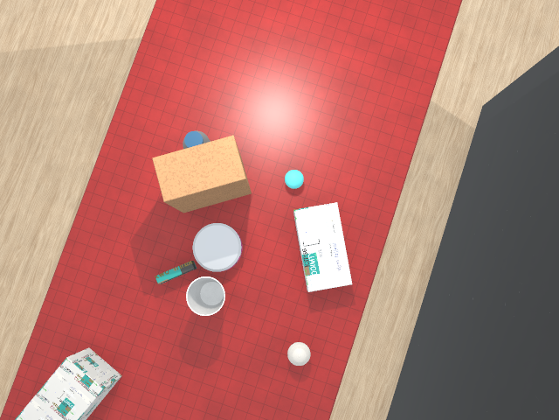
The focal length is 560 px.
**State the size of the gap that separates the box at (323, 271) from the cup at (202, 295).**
140 millimetres

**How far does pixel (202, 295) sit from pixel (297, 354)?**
196 millimetres

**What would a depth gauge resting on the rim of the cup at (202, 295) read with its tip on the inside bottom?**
85 millimetres

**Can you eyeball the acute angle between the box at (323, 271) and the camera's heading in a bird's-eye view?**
10°

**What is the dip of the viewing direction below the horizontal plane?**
84°

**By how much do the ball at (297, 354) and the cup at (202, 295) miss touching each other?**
140 millimetres

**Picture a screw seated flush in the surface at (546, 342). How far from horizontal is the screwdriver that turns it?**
0°

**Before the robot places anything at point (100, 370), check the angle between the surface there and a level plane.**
90°

